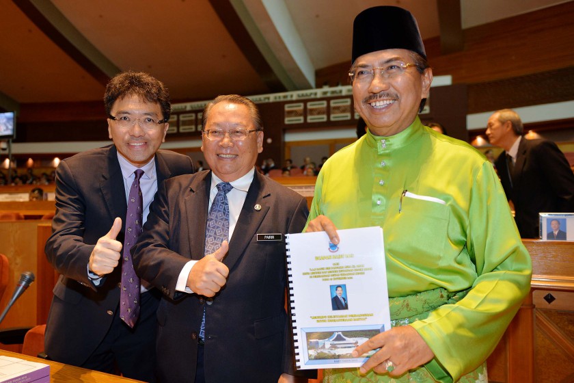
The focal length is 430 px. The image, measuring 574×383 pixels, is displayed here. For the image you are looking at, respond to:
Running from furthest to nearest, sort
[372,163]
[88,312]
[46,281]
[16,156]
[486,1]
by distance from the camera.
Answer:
[16,156], [486,1], [46,281], [88,312], [372,163]

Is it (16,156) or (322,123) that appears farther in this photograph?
(16,156)

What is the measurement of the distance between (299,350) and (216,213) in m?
0.72

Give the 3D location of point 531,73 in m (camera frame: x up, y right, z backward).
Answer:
(2.66, 5.53, -9.73)

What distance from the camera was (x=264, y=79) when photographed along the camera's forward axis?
12.5m

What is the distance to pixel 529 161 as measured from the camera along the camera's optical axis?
3703mm

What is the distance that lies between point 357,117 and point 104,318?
10040 mm

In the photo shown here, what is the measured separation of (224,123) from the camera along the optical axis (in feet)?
5.68

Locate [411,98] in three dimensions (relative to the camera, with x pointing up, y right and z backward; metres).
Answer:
(0.28, 0.38, -1.30)

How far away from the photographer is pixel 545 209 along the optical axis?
12.0 ft

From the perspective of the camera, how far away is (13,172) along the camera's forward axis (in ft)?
51.7

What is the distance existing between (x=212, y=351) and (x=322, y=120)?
10841 mm

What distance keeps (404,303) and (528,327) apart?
1422mm

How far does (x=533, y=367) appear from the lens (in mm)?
2184

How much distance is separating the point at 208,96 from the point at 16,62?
19.8 feet

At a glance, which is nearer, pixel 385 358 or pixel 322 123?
pixel 385 358

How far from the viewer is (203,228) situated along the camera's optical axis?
1.61 metres

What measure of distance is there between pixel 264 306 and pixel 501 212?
2.77 ft

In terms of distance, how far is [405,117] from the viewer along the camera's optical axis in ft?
4.31

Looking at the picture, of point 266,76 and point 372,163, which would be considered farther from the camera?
point 266,76

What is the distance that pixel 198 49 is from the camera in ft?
40.5

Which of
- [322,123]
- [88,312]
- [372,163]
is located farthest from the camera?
[322,123]

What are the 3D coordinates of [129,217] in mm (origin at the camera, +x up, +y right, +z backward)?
(-112, -668, -1829)
